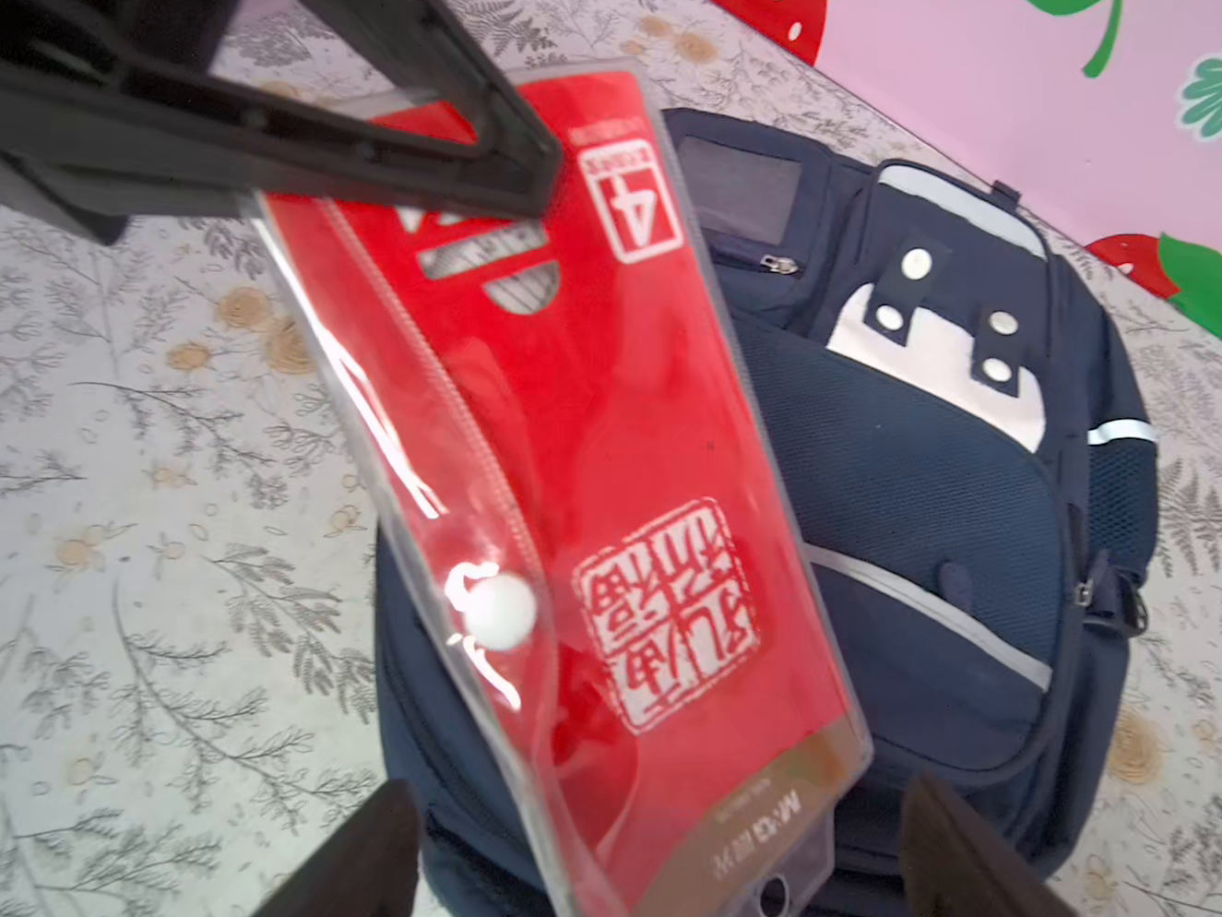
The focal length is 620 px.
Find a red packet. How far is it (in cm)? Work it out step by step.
Position in the image: (527, 351)
Edges: (480, 219), (755, 915)
Apparent span = sqrt((755 - 480)^2 + (915 - 219)^2) = 748 px
True span ≈ 14.8 cm
Depth = focal length * true span / apparent span = 620 * 14.8 / 748 = 12.3 cm
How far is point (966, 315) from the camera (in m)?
0.336
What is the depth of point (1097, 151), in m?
0.490
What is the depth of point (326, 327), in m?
0.104
